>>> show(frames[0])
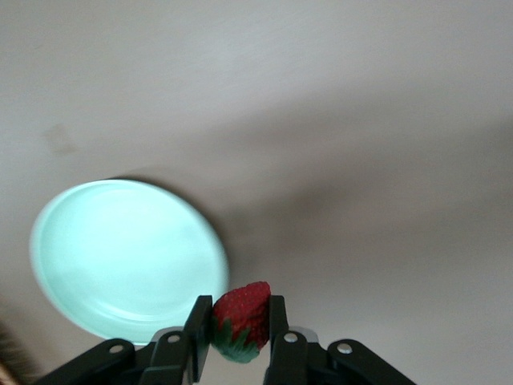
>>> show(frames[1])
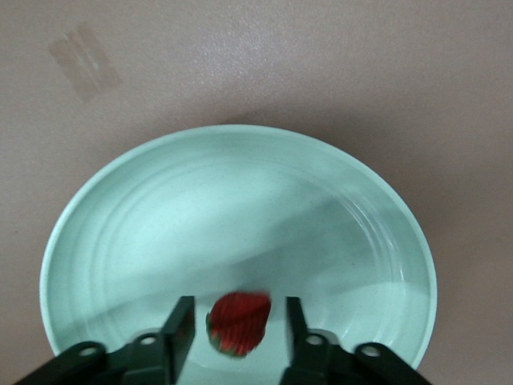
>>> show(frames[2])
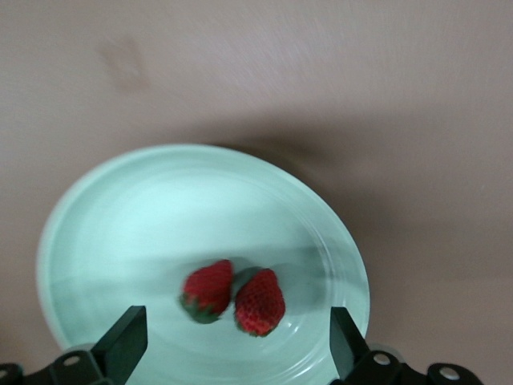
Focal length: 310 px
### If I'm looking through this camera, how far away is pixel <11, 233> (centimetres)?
21.1 centimeters

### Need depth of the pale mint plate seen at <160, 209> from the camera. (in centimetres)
19.0 centimeters

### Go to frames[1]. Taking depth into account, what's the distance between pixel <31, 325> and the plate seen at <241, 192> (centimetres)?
15.7 centimeters

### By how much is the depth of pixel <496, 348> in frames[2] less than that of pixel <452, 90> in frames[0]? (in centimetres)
6.5 centimeters

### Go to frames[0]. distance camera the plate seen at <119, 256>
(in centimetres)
34.0 centimeters

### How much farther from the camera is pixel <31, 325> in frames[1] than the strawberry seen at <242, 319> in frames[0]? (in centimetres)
4.8 centimeters

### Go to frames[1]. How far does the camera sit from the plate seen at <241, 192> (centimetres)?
15.9 centimeters

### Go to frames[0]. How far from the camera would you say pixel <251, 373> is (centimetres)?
39.3 centimeters

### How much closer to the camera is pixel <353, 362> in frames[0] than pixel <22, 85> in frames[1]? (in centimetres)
4.8 centimeters

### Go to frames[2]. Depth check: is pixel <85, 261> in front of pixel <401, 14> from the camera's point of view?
no

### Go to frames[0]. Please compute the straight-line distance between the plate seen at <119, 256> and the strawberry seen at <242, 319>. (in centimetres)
24.7 centimeters

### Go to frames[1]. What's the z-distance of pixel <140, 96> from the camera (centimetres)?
15.0 centimeters

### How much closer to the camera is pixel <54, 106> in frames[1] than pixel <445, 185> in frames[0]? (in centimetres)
15.2 centimeters

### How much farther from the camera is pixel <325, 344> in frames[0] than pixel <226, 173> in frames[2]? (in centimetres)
19.8 centimeters

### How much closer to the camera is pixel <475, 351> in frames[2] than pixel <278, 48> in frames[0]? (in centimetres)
5.9 centimeters

